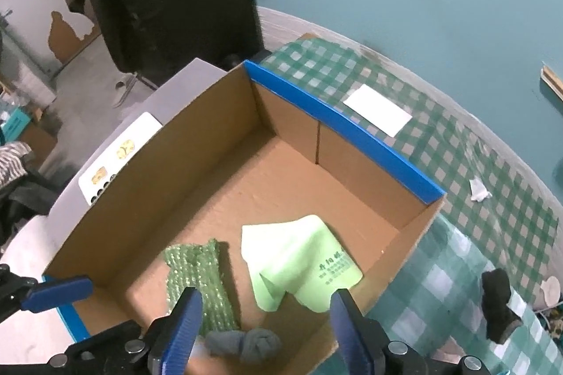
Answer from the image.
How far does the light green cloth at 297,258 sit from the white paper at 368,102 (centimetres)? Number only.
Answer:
69.3
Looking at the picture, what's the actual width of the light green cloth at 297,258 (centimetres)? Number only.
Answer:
10.8
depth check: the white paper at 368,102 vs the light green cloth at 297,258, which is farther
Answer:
white paper
